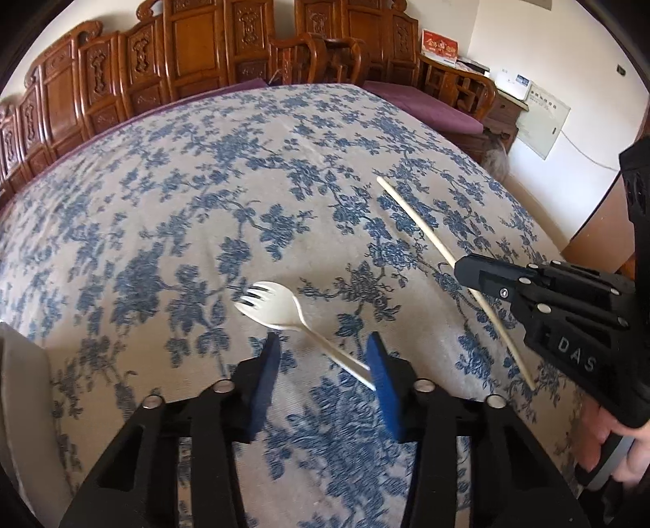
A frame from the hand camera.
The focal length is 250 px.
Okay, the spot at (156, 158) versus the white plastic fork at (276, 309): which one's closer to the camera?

The white plastic fork at (276, 309).

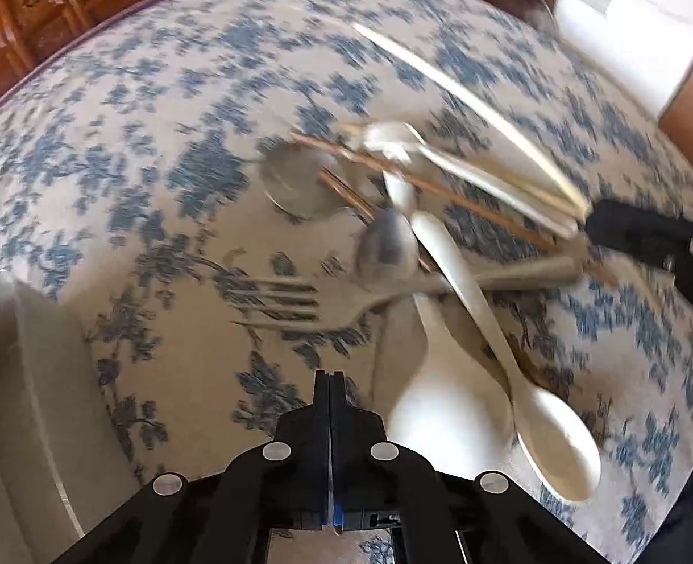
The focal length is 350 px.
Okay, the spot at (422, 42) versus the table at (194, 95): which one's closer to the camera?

The table at (194, 95).

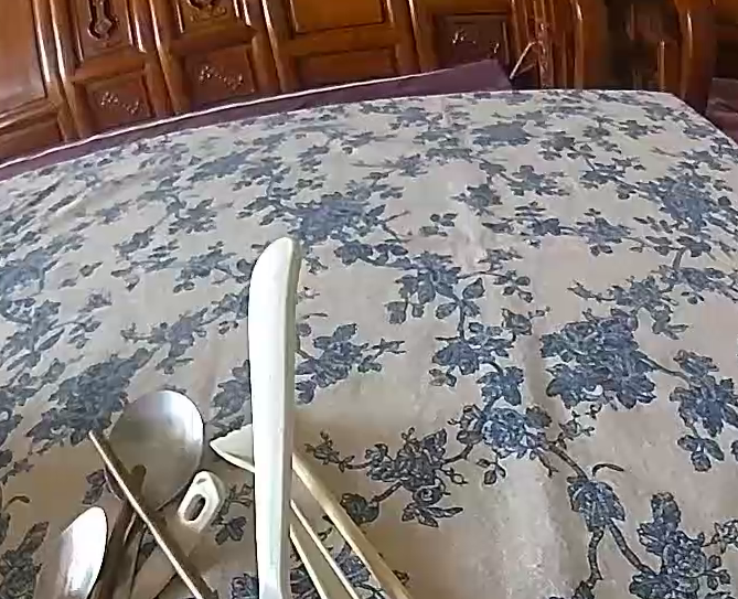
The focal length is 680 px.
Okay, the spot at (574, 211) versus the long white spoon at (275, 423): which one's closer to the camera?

The long white spoon at (275, 423).

